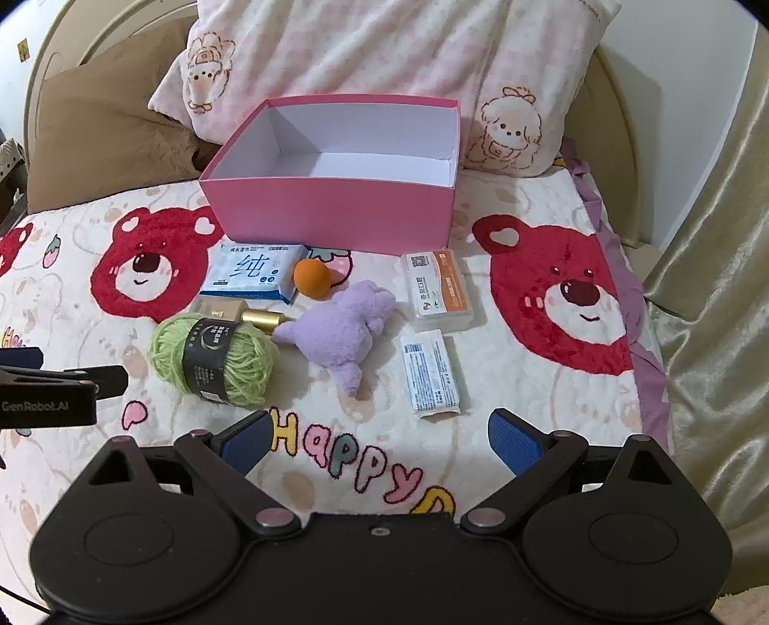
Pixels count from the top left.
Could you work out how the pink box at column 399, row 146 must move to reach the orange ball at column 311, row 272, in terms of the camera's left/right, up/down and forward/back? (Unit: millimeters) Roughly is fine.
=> 100 millimetres to the left, then 215 millimetres down, then 116 millimetres back
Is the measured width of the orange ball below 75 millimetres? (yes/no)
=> Yes
